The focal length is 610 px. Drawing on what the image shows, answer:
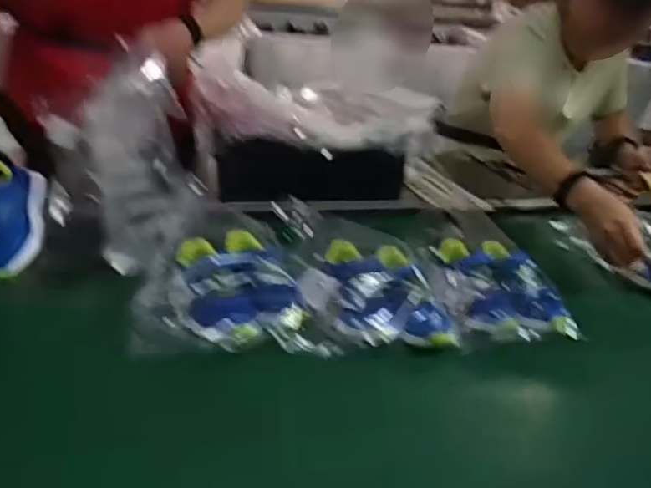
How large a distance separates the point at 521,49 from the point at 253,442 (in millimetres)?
979

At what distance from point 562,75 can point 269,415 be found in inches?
44.83

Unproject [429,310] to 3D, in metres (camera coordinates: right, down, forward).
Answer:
(0.136, 0.087, 0.788)

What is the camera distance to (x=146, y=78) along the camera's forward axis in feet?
2.563

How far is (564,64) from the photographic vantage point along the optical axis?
4.789 feet

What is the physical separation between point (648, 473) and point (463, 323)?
291 millimetres

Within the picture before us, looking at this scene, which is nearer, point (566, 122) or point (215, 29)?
point (215, 29)

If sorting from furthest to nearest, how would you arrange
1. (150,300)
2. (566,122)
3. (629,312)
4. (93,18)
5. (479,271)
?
(566,122), (93,18), (629,312), (479,271), (150,300)

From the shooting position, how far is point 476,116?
1.379m

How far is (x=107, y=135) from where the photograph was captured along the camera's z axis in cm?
81.7

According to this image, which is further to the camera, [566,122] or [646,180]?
[566,122]

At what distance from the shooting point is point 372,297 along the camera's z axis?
784mm

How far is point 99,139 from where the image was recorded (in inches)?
32.22

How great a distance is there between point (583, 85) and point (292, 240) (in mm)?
935

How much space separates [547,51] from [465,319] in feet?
2.288

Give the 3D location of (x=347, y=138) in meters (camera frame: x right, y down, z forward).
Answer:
(0.039, -0.186, 1.070)

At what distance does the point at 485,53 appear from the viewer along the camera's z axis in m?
1.393

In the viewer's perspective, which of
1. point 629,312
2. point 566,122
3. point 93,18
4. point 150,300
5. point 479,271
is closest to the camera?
point 150,300

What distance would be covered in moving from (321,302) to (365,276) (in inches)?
2.81

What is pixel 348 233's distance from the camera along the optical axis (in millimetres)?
938

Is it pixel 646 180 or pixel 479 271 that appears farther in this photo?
pixel 646 180

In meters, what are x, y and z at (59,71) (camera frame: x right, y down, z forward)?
(-0.512, -0.333, 1.194)

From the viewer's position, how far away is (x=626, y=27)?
1139 millimetres
